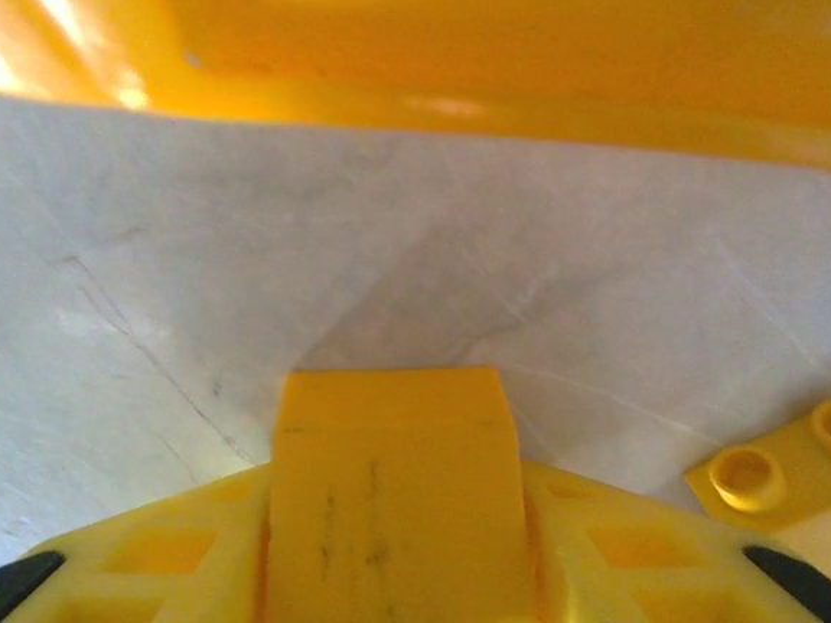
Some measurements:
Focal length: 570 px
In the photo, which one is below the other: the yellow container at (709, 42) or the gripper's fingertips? the gripper's fingertips
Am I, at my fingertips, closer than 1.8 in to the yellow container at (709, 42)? nope
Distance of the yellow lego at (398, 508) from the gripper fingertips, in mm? 21 mm
